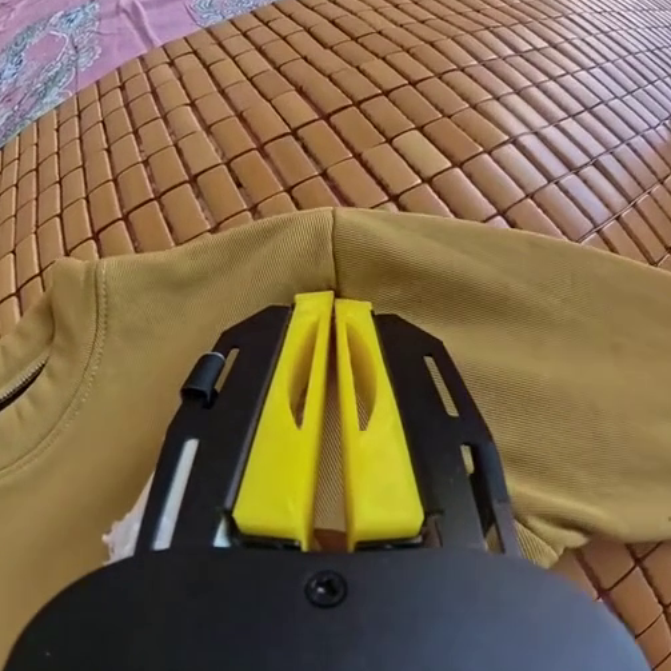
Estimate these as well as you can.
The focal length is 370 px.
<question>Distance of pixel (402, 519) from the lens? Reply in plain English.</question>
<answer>Somewhere near 0.064 m.</answer>
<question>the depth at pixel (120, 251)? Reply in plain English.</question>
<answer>That's 0.212 m.</answer>
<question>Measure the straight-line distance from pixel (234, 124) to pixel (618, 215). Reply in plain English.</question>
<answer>0.279 m or so.</answer>
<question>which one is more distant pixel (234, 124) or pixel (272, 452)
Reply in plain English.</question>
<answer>Pixel (234, 124) is farther.</answer>
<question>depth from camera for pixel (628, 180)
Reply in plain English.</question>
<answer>It's 0.208 m away.</answer>
